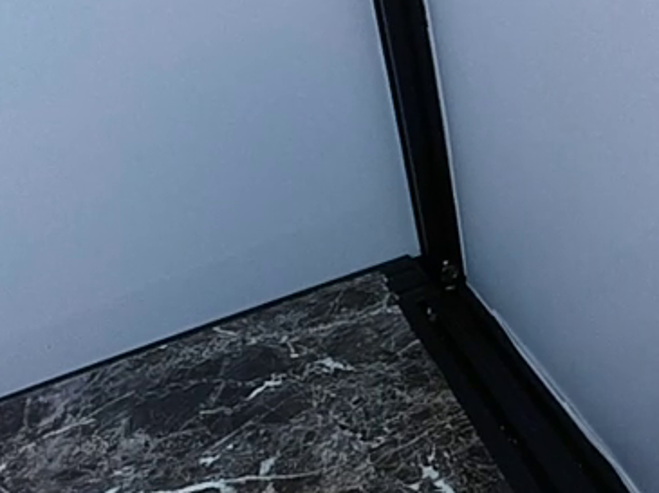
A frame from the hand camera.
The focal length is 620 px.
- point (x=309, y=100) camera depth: 47.5 centimeters.
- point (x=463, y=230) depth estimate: 50.9 centimeters.
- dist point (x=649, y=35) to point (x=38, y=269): 46.4 centimeters.
